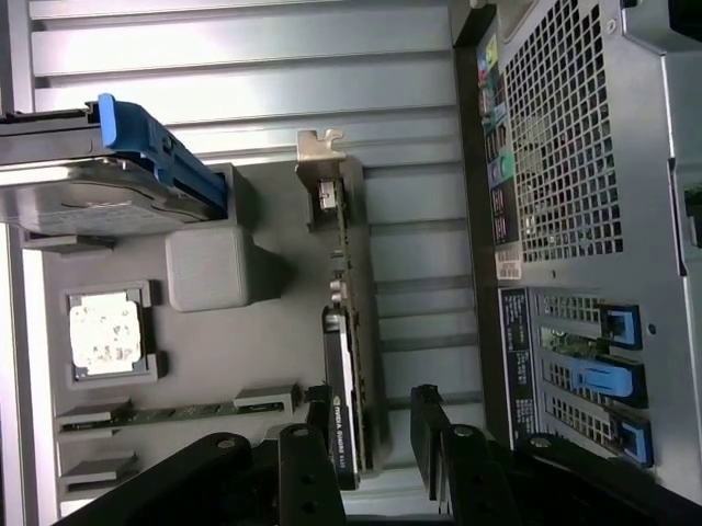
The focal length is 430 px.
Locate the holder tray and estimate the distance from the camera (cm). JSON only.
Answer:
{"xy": [219, 361], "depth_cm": 28.7}

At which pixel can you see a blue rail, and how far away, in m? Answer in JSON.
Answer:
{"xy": [134, 128], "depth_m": 0.137}

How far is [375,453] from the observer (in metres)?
0.262

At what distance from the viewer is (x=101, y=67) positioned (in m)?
0.296

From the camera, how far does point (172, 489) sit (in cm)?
8.2

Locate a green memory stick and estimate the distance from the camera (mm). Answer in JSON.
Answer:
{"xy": [176, 414], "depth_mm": 271}

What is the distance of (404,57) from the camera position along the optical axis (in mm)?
298

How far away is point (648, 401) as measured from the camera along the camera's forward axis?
146 millimetres

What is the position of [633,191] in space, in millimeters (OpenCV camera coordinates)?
(97, -26, 146)

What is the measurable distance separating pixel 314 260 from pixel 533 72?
0.167 meters

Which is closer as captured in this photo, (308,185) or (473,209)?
(308,185)

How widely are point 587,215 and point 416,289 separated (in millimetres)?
135

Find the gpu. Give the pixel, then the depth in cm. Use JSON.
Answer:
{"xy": [346, 350], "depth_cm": 21.2}

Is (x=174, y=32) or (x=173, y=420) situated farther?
(x=174, y=32)

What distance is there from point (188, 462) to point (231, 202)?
0.596 feet

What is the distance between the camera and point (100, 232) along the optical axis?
0.254 meters

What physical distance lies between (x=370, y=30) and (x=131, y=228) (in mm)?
207

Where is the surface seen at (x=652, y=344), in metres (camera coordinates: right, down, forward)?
(0.101, 0.025, 0.143)

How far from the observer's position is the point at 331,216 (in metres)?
0.268

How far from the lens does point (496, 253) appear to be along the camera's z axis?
10.92 inches

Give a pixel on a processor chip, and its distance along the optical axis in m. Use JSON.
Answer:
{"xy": [106, 334], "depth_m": 0.269}

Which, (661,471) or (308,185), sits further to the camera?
(308,185)
